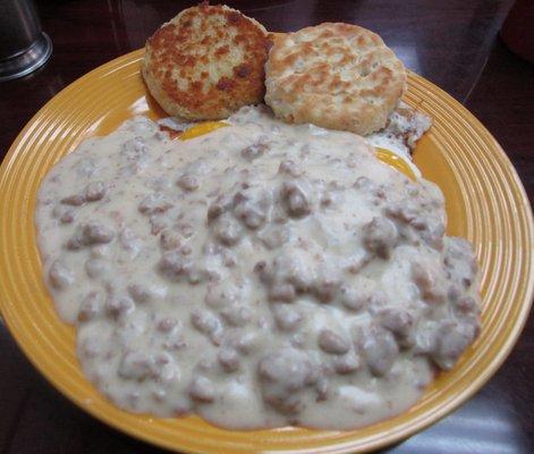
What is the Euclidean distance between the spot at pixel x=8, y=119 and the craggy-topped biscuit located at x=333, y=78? 20.2cm.
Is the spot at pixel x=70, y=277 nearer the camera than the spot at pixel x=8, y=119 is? Yes.
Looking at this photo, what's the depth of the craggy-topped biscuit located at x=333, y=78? 42.4cm.
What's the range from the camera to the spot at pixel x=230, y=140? 41.4cm.
